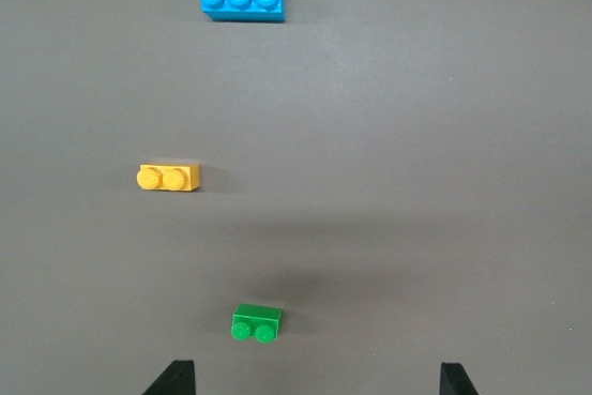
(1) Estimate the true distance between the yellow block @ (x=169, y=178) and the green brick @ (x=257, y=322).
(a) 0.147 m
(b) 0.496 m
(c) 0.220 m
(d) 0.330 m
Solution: c
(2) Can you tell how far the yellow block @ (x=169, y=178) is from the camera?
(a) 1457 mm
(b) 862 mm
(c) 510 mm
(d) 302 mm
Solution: c
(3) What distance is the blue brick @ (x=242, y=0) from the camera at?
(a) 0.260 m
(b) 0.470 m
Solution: b
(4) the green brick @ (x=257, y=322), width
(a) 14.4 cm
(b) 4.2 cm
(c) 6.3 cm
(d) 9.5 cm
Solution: c
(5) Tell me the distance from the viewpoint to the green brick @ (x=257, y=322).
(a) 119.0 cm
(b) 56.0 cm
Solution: b
